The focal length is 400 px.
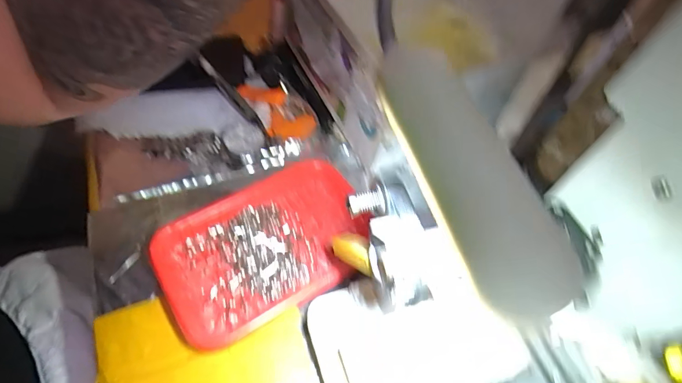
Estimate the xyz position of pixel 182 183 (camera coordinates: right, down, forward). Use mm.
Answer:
(-147, -8, 366)

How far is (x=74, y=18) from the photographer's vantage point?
272 millimetres

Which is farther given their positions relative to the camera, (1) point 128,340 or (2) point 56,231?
(2) point 56,231

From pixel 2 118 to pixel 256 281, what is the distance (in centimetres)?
22.8

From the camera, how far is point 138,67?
29.7 cm

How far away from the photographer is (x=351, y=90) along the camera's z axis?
340 millimetres

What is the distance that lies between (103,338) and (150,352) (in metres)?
0.034

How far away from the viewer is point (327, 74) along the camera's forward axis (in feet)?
1.178

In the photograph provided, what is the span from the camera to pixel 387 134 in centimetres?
33.4

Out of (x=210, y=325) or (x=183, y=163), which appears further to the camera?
(x=183, y=163)

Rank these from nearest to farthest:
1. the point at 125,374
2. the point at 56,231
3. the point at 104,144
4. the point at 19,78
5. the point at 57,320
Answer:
the point at 125,374 < the point at 19,78 < the point at 57,320 < the point at 104,144 < the point at 56,231

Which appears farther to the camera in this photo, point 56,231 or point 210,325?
point 56,231

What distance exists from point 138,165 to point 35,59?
11.7 cm

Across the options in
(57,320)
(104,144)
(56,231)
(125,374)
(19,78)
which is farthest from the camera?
(56,231)

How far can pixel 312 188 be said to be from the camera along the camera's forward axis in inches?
14.35

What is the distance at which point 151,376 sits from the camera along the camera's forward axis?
263 millimetres

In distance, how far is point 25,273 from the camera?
37.9 cm

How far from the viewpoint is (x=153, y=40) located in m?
0.282

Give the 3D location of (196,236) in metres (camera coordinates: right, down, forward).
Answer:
(-0.117, 0.037, 0.321)

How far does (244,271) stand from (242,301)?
24 mm

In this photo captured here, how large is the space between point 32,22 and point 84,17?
0.042m

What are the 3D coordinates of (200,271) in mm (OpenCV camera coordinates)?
(-110, 62, 308)

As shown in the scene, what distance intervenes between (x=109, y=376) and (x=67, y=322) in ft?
0.383
